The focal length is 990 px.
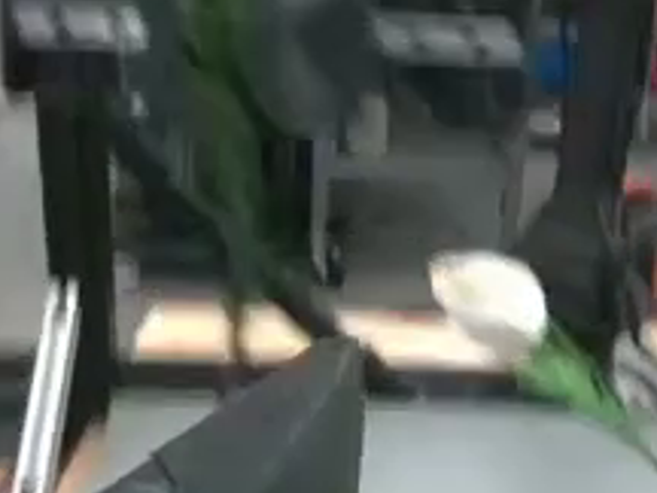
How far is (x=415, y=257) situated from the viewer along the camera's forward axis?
3.07 meters

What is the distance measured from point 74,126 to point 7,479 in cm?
23.9

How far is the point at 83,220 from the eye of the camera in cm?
69.0

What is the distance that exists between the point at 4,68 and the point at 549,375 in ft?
0.74

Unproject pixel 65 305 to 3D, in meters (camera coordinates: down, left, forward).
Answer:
(0.040, 0.176, 0.701)

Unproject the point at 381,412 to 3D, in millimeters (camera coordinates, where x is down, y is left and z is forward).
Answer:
(122, -42, 735)

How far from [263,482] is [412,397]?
0.68 meters

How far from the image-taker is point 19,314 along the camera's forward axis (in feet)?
8.94

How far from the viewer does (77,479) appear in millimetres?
678

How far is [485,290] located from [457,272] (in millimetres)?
11

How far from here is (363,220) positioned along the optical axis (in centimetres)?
330.3

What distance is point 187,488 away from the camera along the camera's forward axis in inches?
2.80

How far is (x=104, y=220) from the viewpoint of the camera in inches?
27.54

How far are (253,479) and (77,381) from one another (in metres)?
0.67

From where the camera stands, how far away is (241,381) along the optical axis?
2.500ft

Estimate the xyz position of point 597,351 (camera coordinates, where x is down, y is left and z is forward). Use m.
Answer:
(0.075, -0.195, 0.690)

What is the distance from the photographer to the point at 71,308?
27.63 inches
